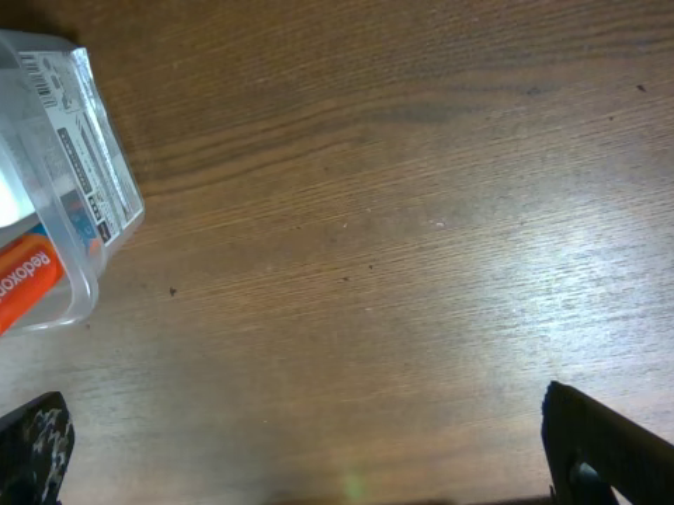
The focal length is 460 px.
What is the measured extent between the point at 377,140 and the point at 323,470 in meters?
0.265

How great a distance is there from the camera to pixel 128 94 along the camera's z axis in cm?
24.3

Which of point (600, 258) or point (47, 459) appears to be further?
point (600, 258)

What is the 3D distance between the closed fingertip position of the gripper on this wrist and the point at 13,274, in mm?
148

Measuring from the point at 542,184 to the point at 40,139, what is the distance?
256 millimetres

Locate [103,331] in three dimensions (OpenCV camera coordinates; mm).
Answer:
(-168, 57, 310)

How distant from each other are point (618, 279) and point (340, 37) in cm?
22.1

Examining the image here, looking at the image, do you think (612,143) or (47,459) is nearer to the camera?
(47,459)

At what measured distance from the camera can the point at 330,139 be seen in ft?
0.842

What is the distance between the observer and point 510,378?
329 mm

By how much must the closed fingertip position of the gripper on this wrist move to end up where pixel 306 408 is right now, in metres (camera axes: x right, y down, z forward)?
(-0.013, 0.083, 0.246)

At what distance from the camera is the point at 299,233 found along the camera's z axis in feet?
0.920

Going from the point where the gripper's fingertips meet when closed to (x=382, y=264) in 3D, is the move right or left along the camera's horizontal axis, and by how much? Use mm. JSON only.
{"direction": "right", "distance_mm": 38}

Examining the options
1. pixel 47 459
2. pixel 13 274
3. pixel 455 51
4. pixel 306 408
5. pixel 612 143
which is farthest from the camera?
pixel 306 408

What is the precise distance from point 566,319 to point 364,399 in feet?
0.476

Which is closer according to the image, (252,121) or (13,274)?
(13,274)

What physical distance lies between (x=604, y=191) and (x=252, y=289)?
0.216m

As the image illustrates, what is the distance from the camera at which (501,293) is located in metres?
0.300

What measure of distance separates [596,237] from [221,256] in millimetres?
226

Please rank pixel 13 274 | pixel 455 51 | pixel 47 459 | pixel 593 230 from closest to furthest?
pixel 47 459 → pixel 13 274 → pixel 455 51 → pixel 593 230

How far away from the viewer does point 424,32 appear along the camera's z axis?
235 millimetres

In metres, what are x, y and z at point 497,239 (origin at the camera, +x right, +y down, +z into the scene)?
(0.095, -0.008, 0.284)

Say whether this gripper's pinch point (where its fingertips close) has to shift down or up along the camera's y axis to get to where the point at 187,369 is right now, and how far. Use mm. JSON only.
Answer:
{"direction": "down", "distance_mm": 52}

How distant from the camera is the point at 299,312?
0.999 ft

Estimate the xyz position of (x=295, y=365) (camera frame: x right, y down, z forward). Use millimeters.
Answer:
(-30, 80, 323)

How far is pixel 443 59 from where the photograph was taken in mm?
241

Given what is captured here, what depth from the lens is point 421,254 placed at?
0.944 feet
